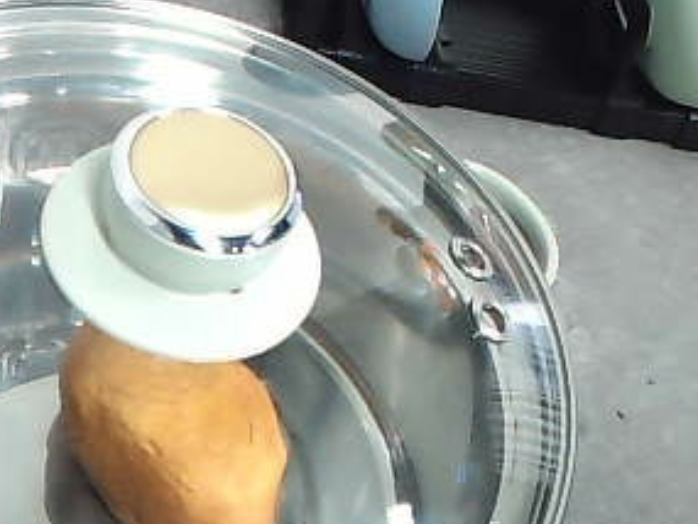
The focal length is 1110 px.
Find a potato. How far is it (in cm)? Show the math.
Pixel: (182, 441)
Edge pixels: (69, 433), (281, 486)
Span in pixels = sqrt((281 - 69)^2 + (486 - 433)^2) = 219 px
Real span: about 6.9 cm
Depth = focal length * real span / span in pixels = 1110 * 6.9 / 219 = 35.0 cm
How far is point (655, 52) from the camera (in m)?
0.626
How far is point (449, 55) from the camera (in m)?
0.629
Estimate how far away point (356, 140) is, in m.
0.377
